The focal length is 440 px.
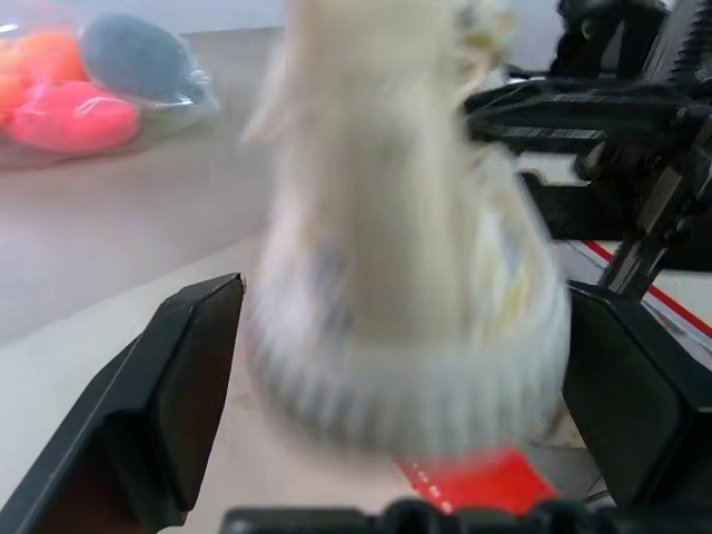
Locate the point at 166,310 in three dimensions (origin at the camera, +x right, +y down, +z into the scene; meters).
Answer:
(-0.033, 0.007, 0.076)

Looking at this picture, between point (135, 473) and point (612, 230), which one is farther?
point (612, 230)

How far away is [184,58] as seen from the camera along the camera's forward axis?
14.59 inches

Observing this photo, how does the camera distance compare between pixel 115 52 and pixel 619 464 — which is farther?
pixel 115 52

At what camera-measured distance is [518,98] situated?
0.386 feet

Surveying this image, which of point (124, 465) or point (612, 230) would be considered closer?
point (124, 465)

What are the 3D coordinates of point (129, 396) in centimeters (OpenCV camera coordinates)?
(-3.1, 1.8, 6.0)

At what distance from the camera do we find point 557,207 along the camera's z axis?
0.483 feet

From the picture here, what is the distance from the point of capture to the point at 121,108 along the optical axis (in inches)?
13.07

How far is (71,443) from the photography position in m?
0.06

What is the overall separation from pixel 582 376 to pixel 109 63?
376 millimetres

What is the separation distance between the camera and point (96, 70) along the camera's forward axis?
31.4 cm

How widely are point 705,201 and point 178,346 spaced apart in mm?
135

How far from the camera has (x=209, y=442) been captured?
77 mm

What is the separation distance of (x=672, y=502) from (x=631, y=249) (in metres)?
0.10

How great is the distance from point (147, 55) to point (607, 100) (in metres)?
0.35

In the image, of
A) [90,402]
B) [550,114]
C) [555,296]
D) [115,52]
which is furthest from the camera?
[115,52]

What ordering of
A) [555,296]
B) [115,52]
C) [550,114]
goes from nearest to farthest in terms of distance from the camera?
[555,296] < [550,114] < [115,52]

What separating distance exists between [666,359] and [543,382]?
20mm

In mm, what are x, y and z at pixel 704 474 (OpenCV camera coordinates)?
(49, 29, 60)

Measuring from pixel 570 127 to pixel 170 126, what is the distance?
1.153 ft

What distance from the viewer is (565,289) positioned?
0.08m

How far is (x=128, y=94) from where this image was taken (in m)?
0.34
